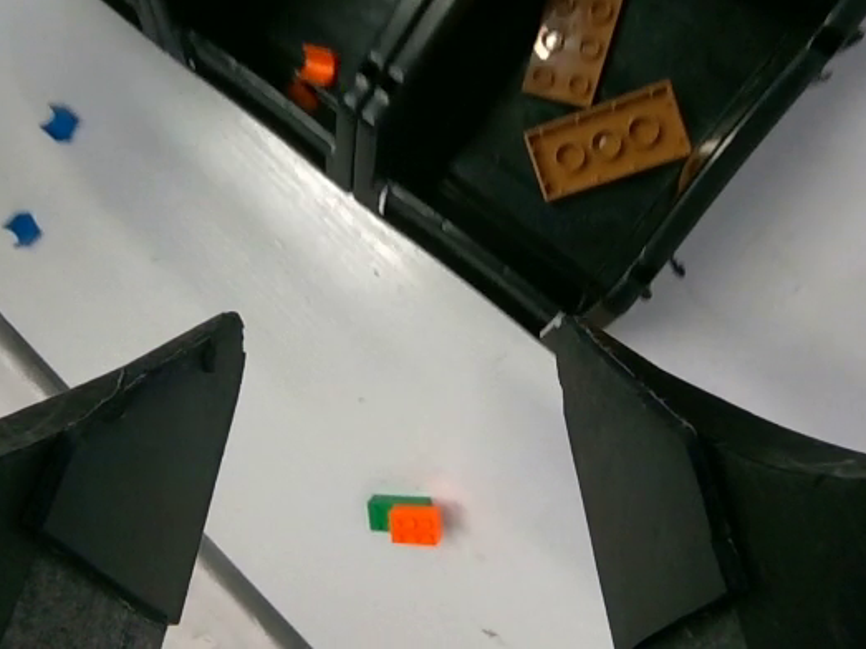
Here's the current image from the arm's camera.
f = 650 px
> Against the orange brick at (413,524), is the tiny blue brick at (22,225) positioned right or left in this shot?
Left.
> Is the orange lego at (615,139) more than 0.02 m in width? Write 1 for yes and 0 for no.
1
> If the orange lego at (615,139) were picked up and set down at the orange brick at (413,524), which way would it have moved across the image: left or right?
Left.
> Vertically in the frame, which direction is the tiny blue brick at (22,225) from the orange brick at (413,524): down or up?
Up.
